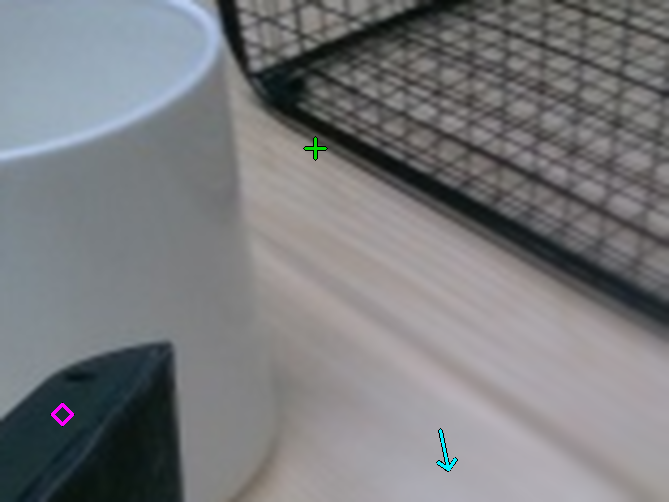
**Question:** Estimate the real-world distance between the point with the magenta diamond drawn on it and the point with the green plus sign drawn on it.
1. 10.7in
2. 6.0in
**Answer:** 1.

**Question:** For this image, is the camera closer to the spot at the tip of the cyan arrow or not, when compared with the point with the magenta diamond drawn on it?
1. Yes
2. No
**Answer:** 2.

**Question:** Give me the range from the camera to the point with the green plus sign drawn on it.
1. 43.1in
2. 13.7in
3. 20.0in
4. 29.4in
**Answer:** 2.

